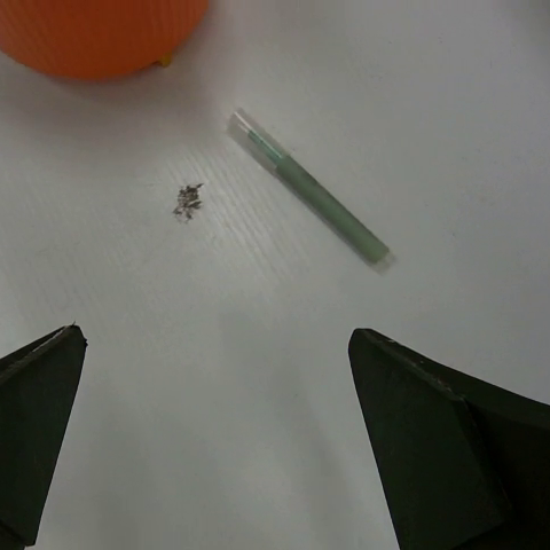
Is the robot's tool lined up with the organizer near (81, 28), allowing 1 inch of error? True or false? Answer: false
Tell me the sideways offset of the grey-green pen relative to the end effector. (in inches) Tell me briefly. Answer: Roughly 2.1 inches right.
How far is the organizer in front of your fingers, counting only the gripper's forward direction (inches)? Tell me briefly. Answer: 5.1 inches.
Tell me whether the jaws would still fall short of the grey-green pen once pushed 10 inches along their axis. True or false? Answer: false
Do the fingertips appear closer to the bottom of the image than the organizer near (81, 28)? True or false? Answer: True.
